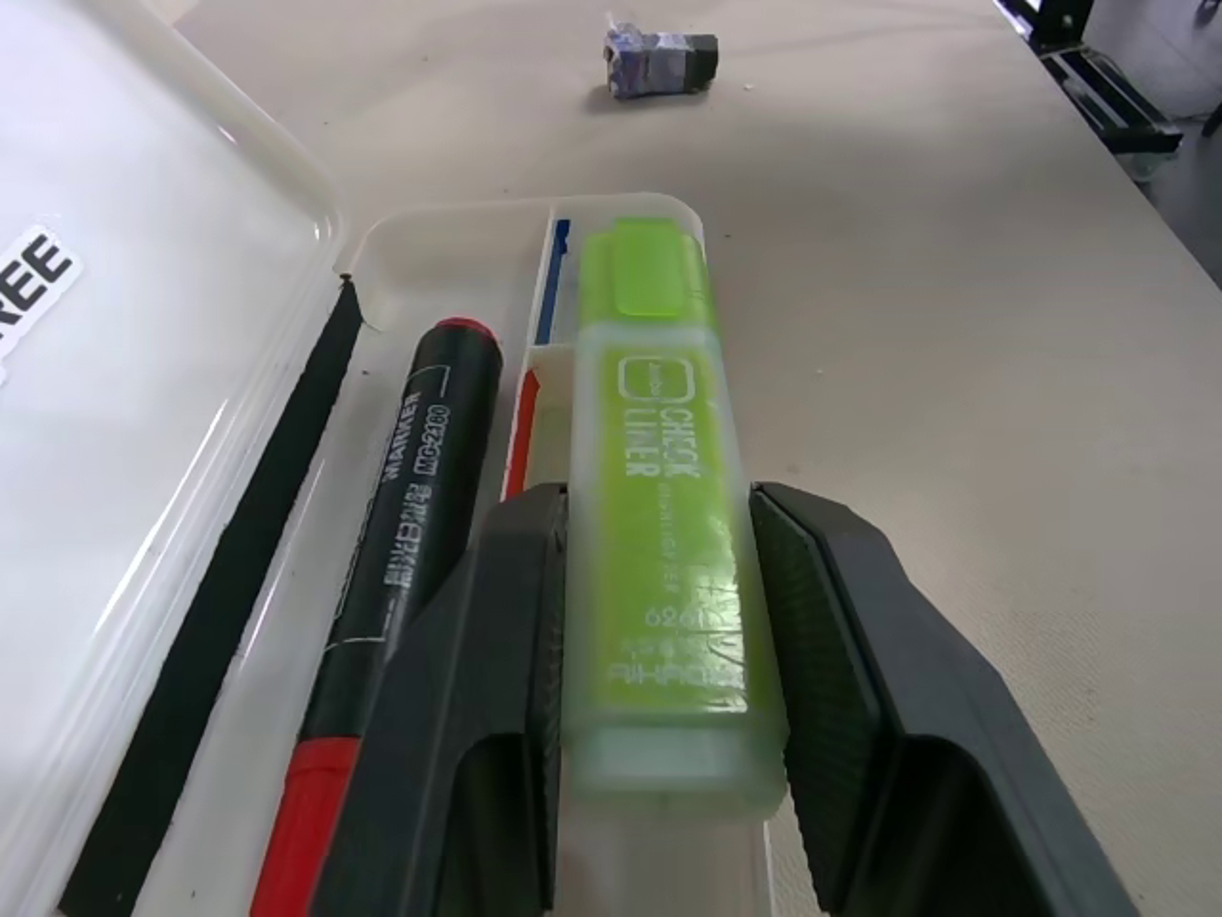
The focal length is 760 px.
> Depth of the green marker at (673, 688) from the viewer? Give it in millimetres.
76 mm
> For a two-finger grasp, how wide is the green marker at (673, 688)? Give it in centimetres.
2.1 cm
